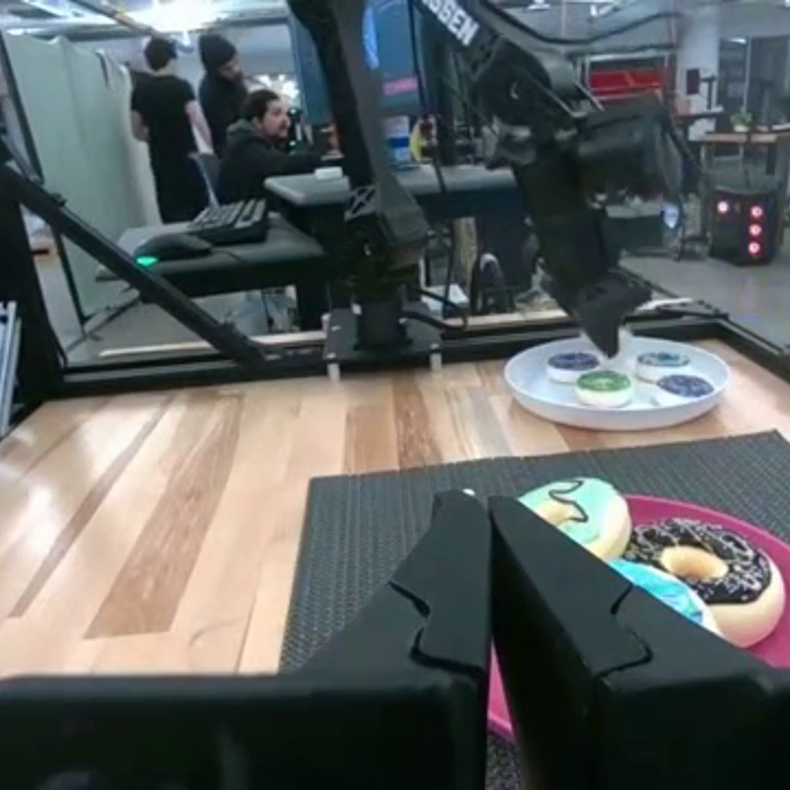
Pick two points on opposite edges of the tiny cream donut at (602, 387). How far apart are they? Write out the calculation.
Real size ≈ 4.7 cm
Edge pixels: (576, 389), (633, 389)
Apparent size = 633 - 576 = 57 px
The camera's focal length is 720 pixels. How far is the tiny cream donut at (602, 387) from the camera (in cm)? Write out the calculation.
Depth = focal length × real size / apparent size = 720 × 4.7 / 57 = 59.4 cm
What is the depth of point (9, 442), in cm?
64.4
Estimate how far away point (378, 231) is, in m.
0.697
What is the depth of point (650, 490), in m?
0.475
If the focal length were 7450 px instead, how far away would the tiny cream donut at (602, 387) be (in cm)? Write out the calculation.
Depth = focal length × real size / apparent size = 7450 × 4.7 / 57 = 614.3 cm
